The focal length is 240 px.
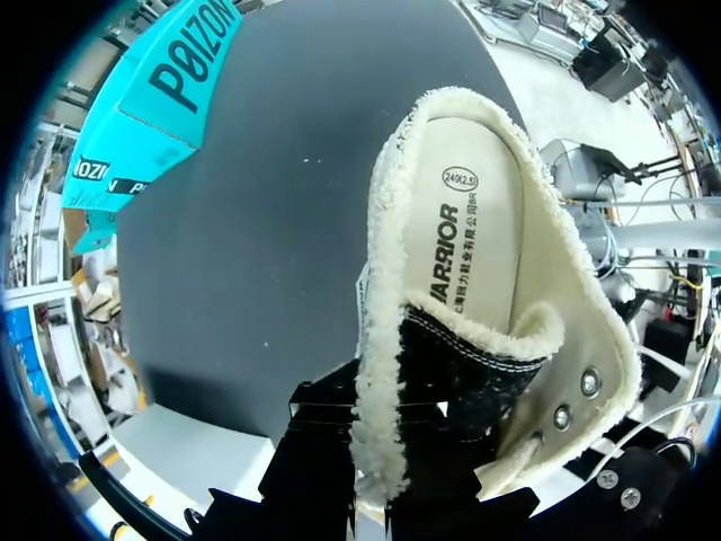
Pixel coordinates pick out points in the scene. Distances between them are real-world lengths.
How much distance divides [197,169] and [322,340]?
26.8 cm

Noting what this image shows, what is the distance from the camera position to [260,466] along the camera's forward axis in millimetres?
201

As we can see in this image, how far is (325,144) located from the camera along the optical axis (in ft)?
0.70

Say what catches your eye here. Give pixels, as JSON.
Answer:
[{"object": "cream insole", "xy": [473, 220]}]

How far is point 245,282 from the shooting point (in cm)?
23.0

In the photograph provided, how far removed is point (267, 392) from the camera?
236 mm

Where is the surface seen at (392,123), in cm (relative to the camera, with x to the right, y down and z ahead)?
(2.6, -15.6, 20.5)

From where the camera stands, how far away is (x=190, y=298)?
0.785ft

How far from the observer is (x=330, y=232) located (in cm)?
21.8

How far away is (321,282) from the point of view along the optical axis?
0.22m

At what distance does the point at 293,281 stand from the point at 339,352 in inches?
3.24

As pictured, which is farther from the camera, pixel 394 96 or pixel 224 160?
pixel 224 160

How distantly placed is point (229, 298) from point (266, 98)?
9.74 inches

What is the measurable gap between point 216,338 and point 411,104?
1.131 ft

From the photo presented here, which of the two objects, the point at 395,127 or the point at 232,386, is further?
the point at 232,386

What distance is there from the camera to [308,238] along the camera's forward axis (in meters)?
0.22

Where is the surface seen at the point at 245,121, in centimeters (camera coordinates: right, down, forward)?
(-15.0, -19.3, 21.9)
